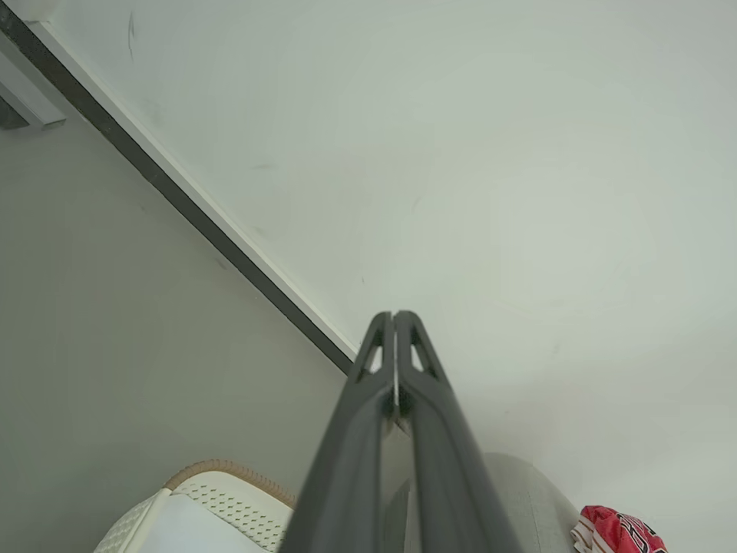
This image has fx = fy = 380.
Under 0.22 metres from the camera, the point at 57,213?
no
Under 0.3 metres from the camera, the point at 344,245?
no
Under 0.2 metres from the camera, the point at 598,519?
no
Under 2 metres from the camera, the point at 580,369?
yes
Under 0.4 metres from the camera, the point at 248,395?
no
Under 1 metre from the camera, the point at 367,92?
yes
